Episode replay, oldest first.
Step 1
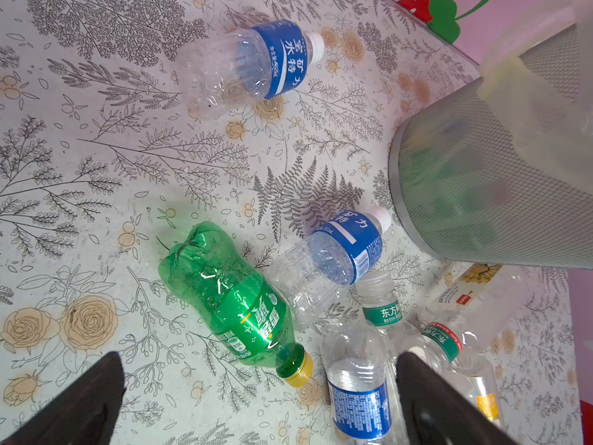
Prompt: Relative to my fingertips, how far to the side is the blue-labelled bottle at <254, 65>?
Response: left by 0.4 cm

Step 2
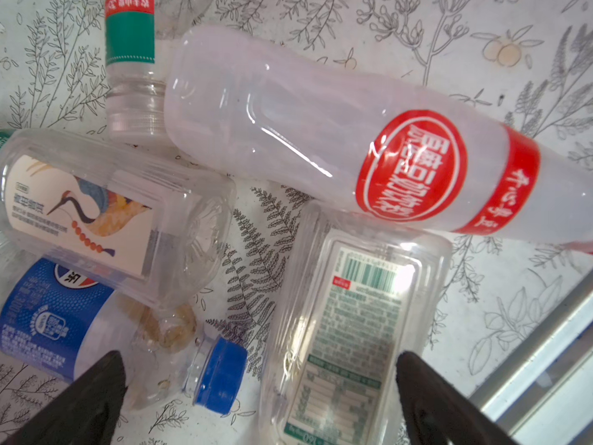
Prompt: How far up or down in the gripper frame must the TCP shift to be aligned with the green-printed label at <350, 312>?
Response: up by 1.1 cm

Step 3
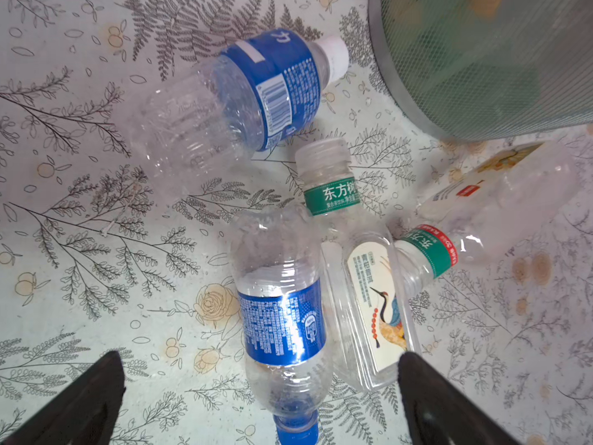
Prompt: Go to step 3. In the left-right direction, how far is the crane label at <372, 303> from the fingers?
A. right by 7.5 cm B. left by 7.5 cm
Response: A.

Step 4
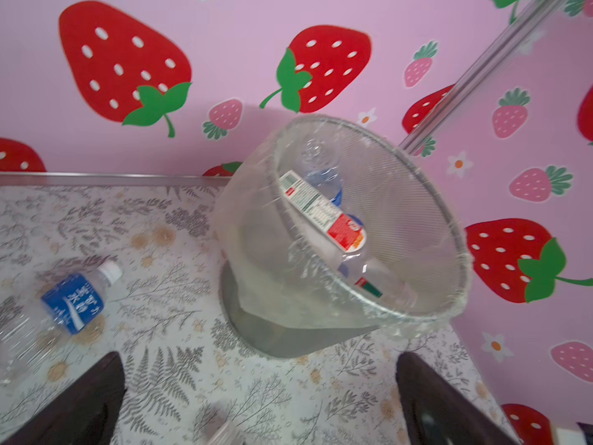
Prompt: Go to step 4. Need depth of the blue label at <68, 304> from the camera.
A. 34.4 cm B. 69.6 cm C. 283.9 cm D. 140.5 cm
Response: A.

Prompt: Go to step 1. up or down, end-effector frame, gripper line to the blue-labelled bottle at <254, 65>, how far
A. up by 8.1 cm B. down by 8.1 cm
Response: A.

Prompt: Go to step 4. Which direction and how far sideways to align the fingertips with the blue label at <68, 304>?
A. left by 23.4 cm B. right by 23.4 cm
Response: A.

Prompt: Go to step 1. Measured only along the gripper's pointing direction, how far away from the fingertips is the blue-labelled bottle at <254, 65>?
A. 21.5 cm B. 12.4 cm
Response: A.

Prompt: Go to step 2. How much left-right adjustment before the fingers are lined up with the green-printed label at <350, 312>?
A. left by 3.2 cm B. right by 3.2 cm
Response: B.

